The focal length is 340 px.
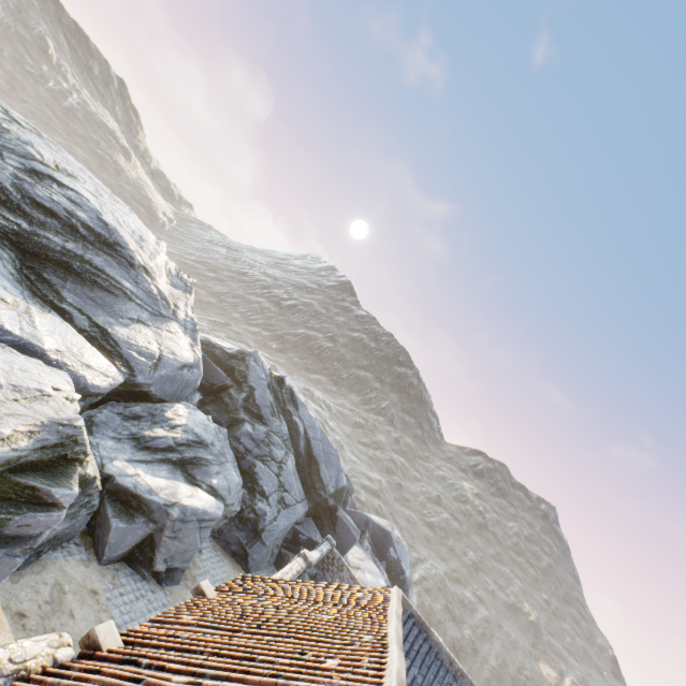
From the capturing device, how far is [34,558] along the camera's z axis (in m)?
8.42

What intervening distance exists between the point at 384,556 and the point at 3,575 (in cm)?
2636

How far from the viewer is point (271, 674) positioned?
4.47 meters

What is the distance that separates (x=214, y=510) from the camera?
12.8m

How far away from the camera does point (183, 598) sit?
11.7 meters

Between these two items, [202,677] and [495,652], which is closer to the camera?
[202,677]

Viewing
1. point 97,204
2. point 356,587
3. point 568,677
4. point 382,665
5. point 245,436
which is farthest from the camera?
point 568,677

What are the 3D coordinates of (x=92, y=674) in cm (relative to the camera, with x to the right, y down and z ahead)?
(-313, 415, 427)

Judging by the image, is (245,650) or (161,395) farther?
(161,395)

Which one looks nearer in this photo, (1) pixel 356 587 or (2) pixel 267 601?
(2) pixel 267 601

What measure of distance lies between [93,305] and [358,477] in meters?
46.5

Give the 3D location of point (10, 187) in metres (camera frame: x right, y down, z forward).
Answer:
(-11.57, -5.39, 11.92)

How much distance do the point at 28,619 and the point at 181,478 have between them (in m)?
5.78

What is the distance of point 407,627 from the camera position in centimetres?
854

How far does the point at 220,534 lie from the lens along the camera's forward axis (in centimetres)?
1633

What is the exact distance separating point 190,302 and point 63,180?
7498 millimetres

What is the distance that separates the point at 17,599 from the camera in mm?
7548

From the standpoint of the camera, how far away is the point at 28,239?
12.2m

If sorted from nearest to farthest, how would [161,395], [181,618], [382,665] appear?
[382,665]
[181,618]
[161,395]

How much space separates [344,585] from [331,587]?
47 centimetres

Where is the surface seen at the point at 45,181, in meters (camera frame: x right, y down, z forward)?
(-11.90, -6.42, 13.73)

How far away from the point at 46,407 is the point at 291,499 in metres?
14.3

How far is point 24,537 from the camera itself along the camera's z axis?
6.78 meters
